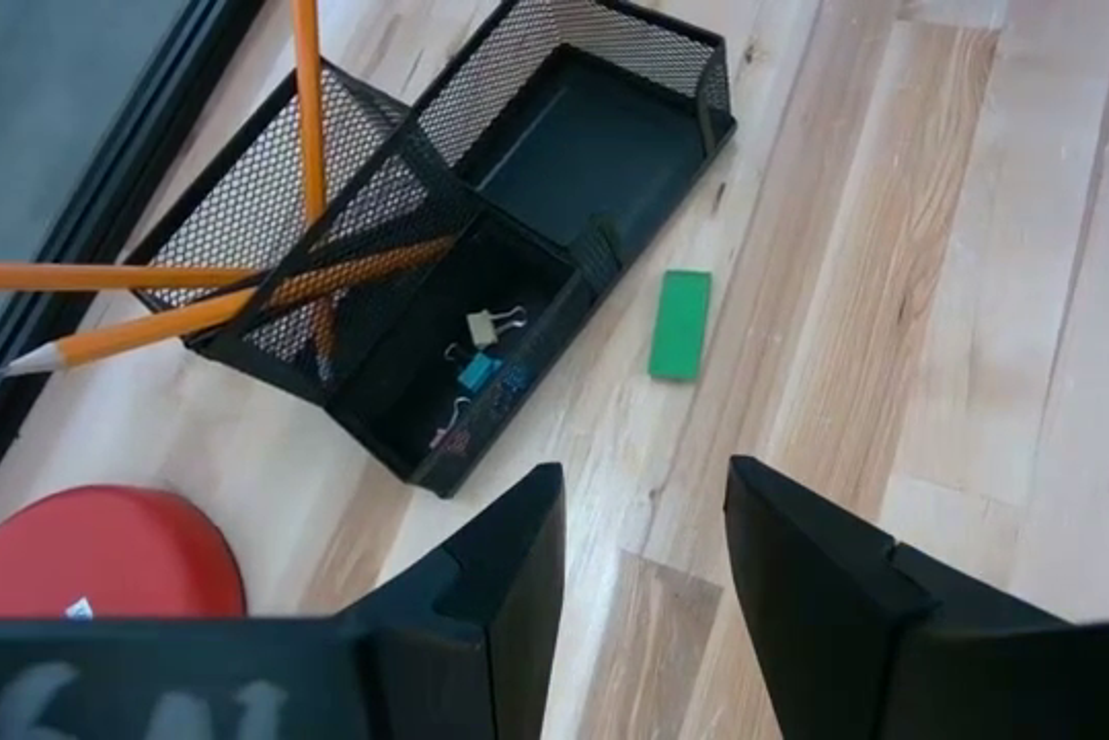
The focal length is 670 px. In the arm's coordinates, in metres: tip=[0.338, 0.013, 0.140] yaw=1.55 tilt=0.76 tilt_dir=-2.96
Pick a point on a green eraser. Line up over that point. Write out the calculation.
Green eraser: pixel (678, 325)
Going straight down, the gripper lands at: (696, 579)
Gap right in the image ≈ 0.000 m
Gap up in the image ≈ 0.098 m
Image right, in the arm's axes = (cos(yaw), sin(yaw)) = (cos(1.55), sin(1.55)) = (0.021, 1.000)
Image up, in the arm's axes = (-sin(yaw), cos(yaw)) = (-1.000, 0.021)
Move = gap right * image right + gap up * image up = 0.000 * (0.021, 1.000) + 0.098 * (-1.000, 0.021) = (-0.098, 0.002) m
Target = tip + move = (0.338, 0.013) + (-0.098, 0.002) = (0.240, 0.015) m
Length of the move = sqrt((-0.098)^2 + 0.002^2) = 0.098 m
Already lined up (within 0.02 m)? 0.098 >= 0.02, so no
